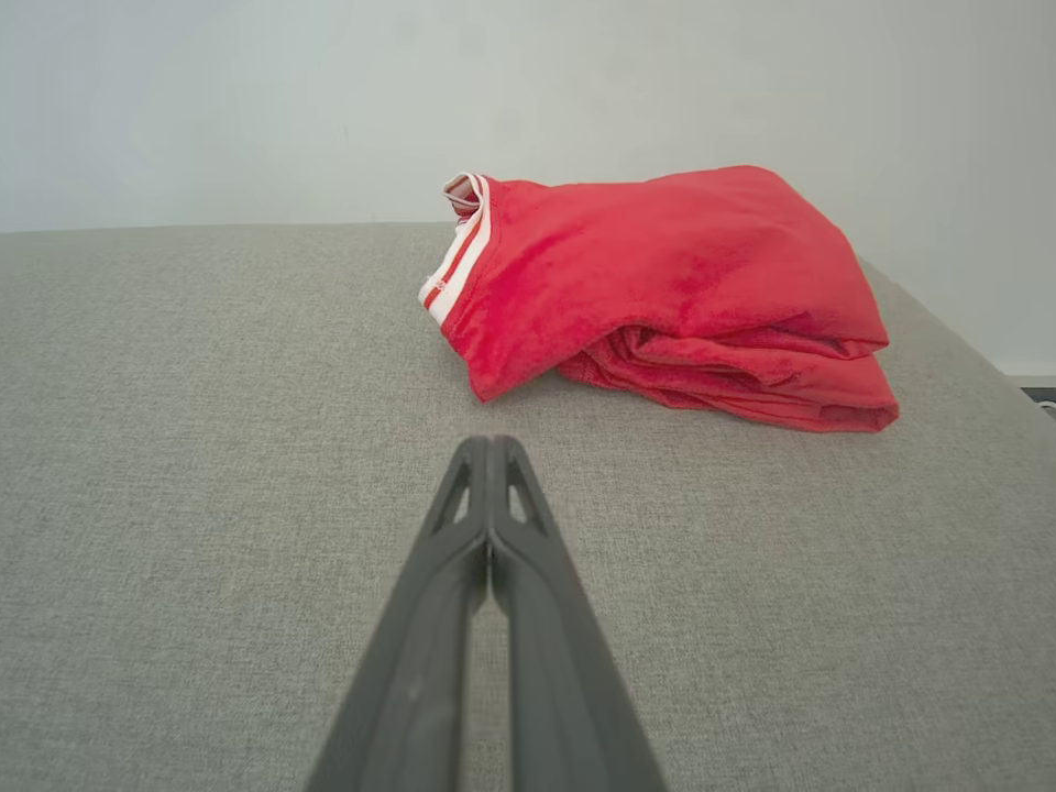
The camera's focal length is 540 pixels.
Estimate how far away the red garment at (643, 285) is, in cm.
25.0
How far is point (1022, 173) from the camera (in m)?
0.612
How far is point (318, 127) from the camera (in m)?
0.554
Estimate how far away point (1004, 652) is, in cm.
17.9
